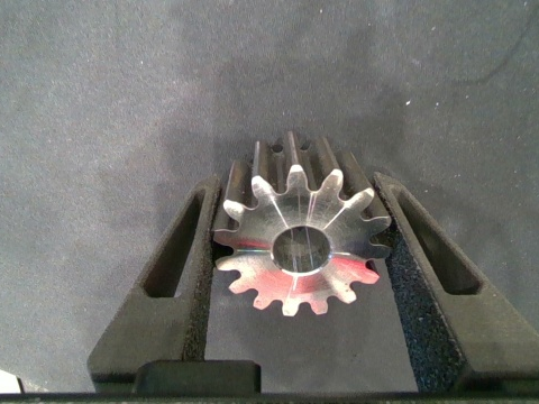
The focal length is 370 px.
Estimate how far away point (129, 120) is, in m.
0.126
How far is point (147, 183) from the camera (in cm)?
13.6
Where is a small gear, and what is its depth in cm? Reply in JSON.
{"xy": [302, 217], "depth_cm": 9.5}
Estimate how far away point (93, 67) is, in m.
0.119
